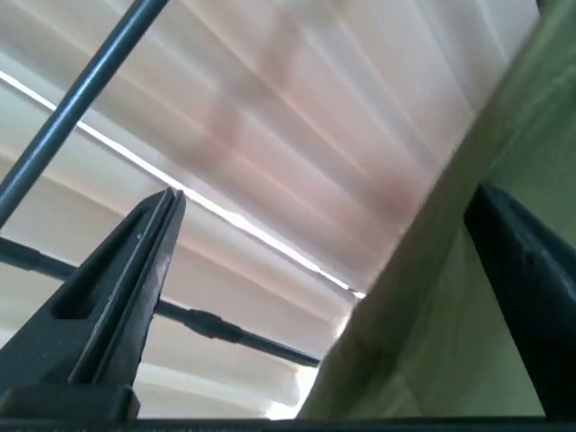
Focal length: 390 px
camera to the surface at (301, 145) distance pls
0.848 metres
How far do you reckon the surface at (246, 150) is from the surface at (347, 243)?
0.422 metres
Which is nearer to us in this shot, the surface at (246, 150) or the surface at (157, 399)?
the surface at (246, 150)
